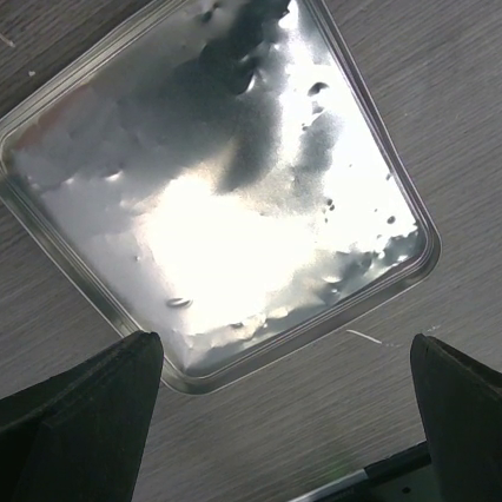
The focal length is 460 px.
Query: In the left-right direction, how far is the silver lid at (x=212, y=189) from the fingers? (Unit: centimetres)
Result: Left: 4.0 centimetres.
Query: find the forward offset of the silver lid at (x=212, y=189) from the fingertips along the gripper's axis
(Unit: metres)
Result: Approx. 0.115 metres.
